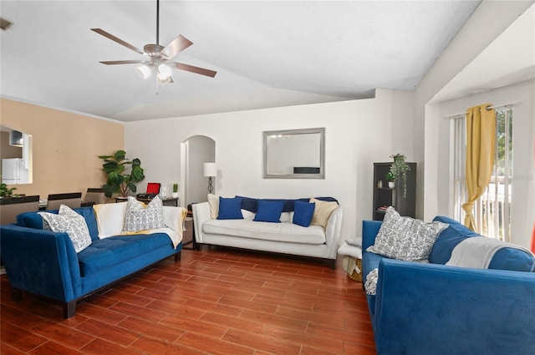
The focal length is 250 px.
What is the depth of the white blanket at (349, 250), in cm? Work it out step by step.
Edges: (337, 250), (362, 254)
Real size: about 29.2 cm
Size in pixels = sqrt((362 - 337)^2 + (254 - 250)^2) = 25 px
Depth = focal length * real size / size in pixels = 250 * 29.2 / 25 = 292.0 cm
